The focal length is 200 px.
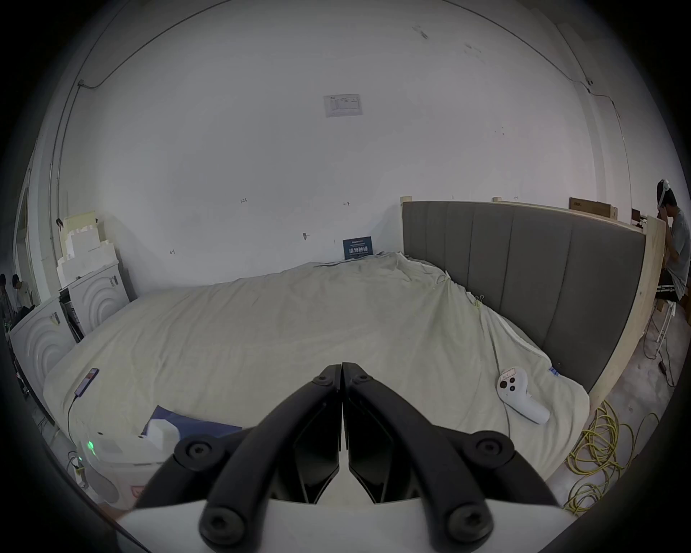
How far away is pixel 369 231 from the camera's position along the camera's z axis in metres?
1.23

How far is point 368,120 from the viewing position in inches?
39.30

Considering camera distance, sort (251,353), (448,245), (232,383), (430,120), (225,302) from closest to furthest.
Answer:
(232,383), (251,353), (448,245), (225,302), (430,120)

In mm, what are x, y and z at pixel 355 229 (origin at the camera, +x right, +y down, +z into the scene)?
(61, -288, 1219)

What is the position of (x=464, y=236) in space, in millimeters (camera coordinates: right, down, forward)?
(374, -128, 566)

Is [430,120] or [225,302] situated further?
[430,120]

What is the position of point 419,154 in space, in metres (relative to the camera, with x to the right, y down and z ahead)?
(0.471, -0.780, 1.097)

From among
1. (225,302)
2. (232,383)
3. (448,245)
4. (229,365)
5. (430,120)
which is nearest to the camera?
(232,383)

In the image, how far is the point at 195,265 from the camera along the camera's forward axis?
3.792 ft

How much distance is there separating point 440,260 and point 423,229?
190 mm

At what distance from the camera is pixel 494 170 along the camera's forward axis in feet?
3.82

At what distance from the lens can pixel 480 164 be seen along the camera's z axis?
1.14 metres

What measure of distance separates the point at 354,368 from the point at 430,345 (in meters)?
0.39

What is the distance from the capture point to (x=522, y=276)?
0.35 m

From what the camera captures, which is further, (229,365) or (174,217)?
(174,217)

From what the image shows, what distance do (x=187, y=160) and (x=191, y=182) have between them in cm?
16.4

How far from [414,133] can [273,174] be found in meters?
0.91

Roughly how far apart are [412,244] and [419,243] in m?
0.09

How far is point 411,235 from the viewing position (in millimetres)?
1025

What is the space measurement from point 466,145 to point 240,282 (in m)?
1.75

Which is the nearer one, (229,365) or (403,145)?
(229,365)

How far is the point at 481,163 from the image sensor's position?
1139mm

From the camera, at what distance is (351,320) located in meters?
0.57
